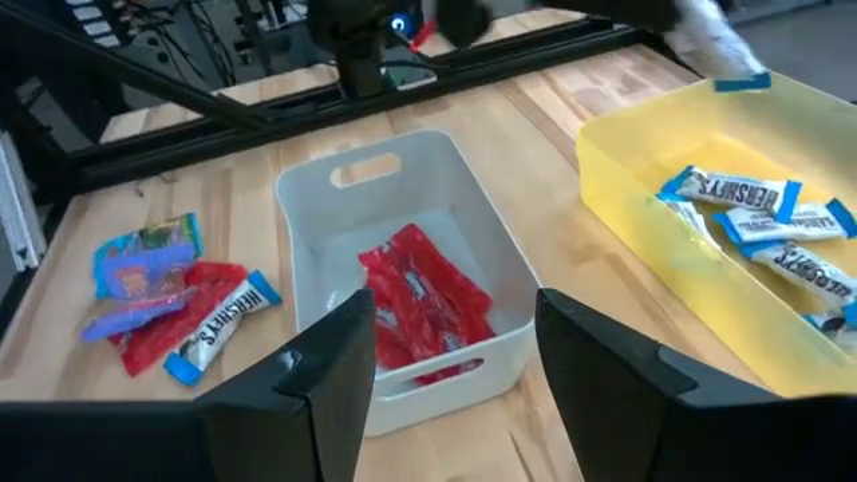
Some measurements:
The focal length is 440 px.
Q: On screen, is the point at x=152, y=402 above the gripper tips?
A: no
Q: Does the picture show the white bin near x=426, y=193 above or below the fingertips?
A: above
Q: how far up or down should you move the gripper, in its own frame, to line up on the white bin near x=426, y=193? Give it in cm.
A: 4.3 centimeters down
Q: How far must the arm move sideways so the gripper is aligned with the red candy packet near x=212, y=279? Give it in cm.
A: 19.1 centimeters left
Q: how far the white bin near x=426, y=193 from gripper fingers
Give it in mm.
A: 276 millimeters
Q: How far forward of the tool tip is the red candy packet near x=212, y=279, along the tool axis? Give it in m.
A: 0.235 meters
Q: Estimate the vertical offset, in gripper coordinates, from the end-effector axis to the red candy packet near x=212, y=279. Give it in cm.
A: 10.7 centimeters down
